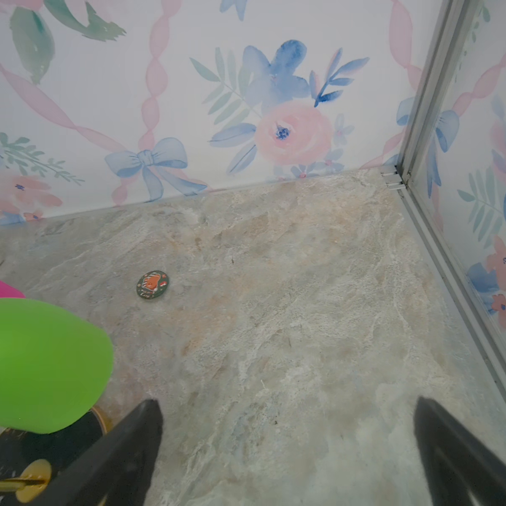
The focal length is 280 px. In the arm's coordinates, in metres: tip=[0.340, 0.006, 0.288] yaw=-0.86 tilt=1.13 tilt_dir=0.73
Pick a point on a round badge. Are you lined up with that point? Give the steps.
Round badge: at (153, 283)
Where the gripper would land if it went straight down: (300, 469)
Gap right in the image ≈ -0.234 m
Gap up in the image ≈ 0.224 m
Image right, in the arm's axes = (cos(yaw), sin(yaw)) = (cos(-0.86), sin(-0.86)) = (0.652, -0.758)
Image up, in the arm's axes = (-sin(yaw), cos(yaw)) = (0.758, 0.652)
Move = gap right × image right + gap up × image up = -0.234 × (0.652, -0.758) + 0.224 × (0.758, 0.652) = (0.017, 0.323) m
Goal = tip + move = (0.340, 0.006) + (0.017, 0.323) = (0.357, 0.329) m
Length of the move = √(0.017² + 0.323²) = 0.323 m
Lined up (within 0.02 m)? 0.323 ≥ 0.02, so no
